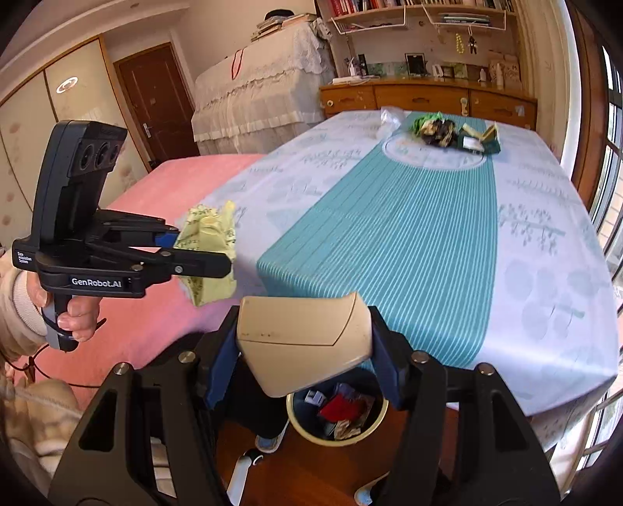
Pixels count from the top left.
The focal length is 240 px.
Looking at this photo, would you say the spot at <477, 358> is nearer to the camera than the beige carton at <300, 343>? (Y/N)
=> N
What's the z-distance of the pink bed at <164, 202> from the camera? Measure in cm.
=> 95.5 centimeters
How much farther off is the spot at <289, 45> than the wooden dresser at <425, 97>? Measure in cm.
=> 30.3 centimeters
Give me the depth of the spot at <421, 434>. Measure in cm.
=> 4.0 centimeters
